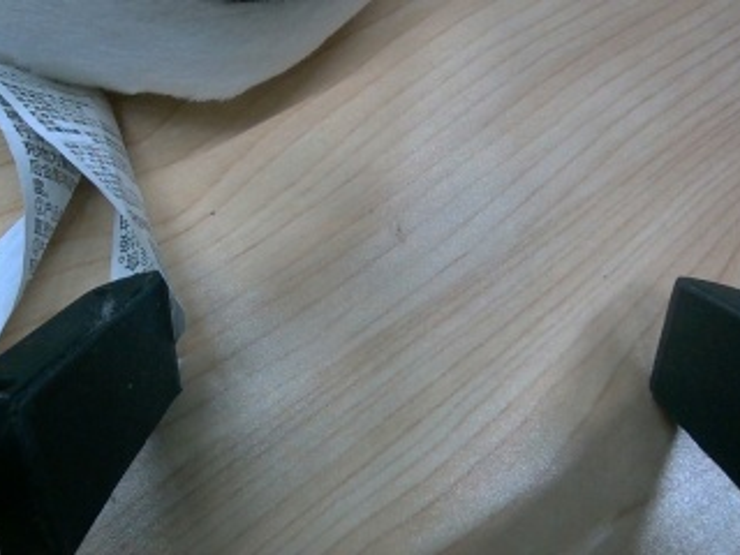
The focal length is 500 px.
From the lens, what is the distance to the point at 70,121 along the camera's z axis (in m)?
0.100

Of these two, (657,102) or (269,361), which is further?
(657,102)

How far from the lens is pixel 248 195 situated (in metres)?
0.115

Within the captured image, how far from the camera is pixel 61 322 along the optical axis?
0.223 ft

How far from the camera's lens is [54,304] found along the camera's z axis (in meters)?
0.103

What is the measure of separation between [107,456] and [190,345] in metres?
0.034

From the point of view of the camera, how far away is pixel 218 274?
10.6 centimetres

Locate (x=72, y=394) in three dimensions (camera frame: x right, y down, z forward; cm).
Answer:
(-3.6, 1.4, 6.1)

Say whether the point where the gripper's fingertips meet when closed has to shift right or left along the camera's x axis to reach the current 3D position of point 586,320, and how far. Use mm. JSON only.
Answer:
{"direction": "right", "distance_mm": 35}

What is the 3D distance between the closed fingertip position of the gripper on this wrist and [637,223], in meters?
0.054

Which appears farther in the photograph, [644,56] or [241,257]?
[644,56]

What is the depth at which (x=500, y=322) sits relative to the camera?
10.3 centimetres

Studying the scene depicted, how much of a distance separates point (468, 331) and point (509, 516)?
1.35 inches

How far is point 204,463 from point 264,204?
0.183 ft

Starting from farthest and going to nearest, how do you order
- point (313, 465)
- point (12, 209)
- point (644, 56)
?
point (644, 56) > point (12, 209) > point (313, 465)

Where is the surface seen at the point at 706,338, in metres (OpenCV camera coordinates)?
(0.051, 0.009, 0.076)

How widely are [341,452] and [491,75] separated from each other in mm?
101

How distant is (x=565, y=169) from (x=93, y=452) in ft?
0.361

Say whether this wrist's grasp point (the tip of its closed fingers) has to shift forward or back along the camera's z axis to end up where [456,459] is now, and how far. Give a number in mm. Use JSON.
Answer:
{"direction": "back", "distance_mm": 21}

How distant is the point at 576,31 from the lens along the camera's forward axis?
139 millimetres

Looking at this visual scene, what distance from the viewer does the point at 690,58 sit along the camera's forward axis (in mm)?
135

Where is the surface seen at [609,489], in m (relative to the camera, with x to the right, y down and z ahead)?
(0.043, 0.038, 0.090)

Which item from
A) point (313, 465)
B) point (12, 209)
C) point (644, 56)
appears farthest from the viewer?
point (644, 56)

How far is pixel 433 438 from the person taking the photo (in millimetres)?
93

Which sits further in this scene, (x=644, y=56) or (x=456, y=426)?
(x=644, y=56)

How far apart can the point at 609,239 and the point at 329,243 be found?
6.2 cm

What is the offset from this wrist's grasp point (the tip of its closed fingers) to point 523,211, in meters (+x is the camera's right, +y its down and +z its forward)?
(0.025, -0.021, 0.001)
